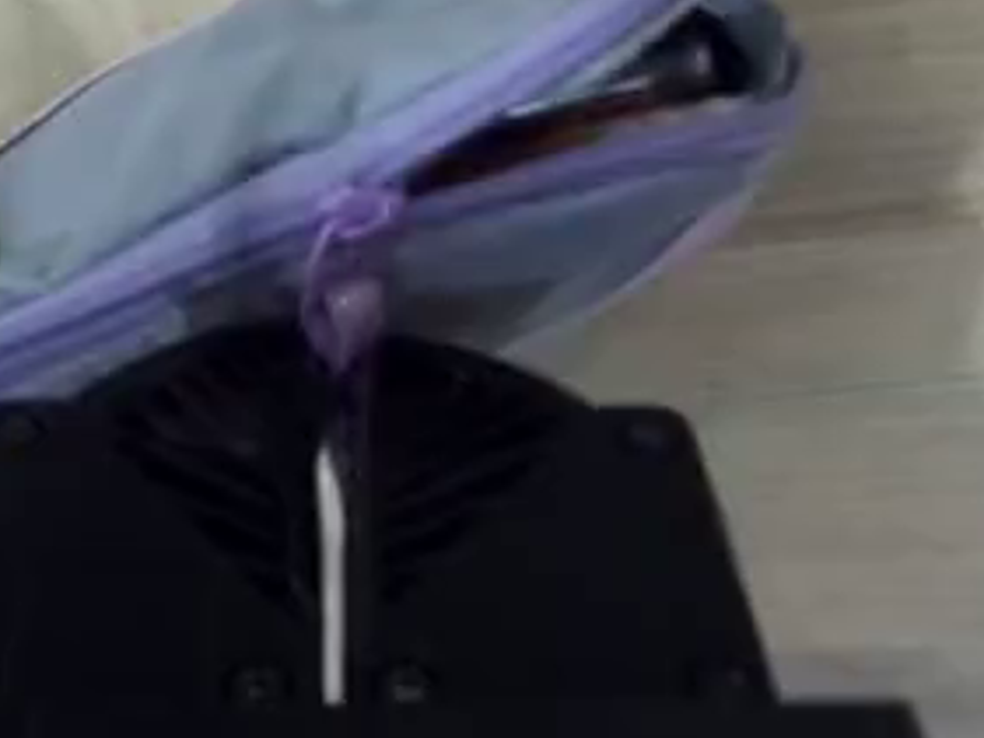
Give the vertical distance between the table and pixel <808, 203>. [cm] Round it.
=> 0 cm
